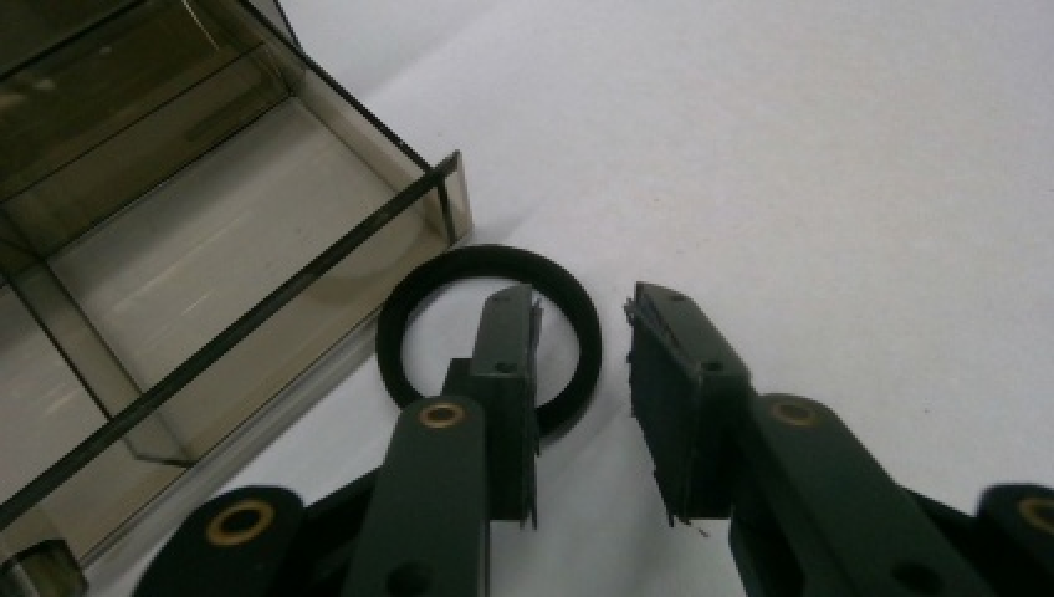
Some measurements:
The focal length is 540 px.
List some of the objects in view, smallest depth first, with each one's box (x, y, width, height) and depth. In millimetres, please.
- black rubber ring: [375, 246, 227, 189], 125 mm
- transparent plastic box: [0, 0, 472, 595], 133 mm

